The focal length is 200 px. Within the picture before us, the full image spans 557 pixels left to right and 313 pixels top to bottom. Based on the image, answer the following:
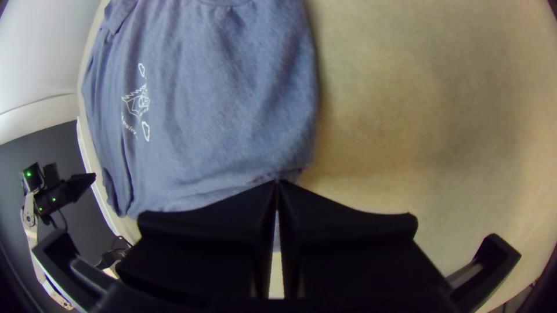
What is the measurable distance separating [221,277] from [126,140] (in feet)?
0.846

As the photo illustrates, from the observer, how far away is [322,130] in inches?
4.12

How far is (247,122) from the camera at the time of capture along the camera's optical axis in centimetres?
11.7

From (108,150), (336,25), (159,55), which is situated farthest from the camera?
(108,150)

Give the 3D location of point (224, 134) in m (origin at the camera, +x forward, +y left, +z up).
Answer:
(0.127, 0.036, -0.001)

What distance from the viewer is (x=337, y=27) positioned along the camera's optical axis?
0.290ft

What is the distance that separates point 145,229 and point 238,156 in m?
0.090

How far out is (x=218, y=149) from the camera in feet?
0.436

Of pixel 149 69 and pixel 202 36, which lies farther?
pixel 149 69

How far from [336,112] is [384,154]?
0.111 feet

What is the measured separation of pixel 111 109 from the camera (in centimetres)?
24.8

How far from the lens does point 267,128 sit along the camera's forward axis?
11.2 cm

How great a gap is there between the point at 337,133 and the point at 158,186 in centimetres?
20.3

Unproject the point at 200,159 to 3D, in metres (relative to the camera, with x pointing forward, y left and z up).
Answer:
(0.145, 0.061, -0.021)

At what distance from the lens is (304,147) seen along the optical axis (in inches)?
4.19

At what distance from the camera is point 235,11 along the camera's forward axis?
10.6 cm

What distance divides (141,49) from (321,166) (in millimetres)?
209

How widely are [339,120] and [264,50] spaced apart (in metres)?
0.055

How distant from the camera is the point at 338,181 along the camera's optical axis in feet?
0.354

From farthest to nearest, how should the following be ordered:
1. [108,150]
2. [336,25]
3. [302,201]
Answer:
[108,150] → [336,25] → [302,201]

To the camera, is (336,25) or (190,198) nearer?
(336,25)

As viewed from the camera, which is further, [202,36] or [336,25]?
[202,36]

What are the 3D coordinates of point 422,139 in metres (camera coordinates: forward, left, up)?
(0.082, -0.073, -0.004)
